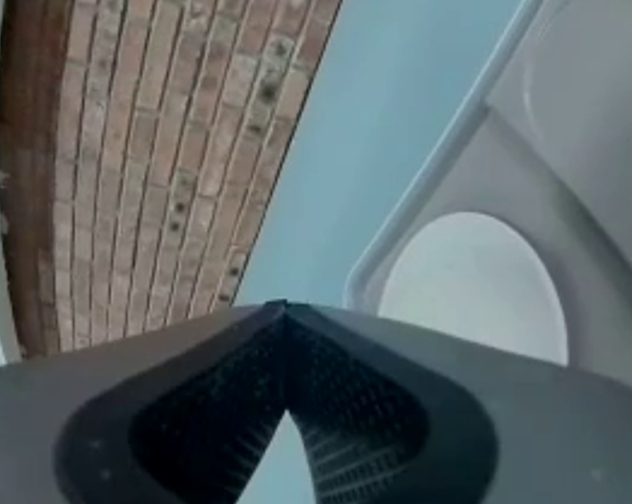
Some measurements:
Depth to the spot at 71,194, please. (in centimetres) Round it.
85 centimetres
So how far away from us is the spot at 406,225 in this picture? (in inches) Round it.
12 inches
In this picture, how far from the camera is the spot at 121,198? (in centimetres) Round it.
88 centimetres
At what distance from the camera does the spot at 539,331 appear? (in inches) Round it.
7 inches
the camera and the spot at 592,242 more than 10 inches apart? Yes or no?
No
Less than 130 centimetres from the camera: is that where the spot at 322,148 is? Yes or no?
Yes
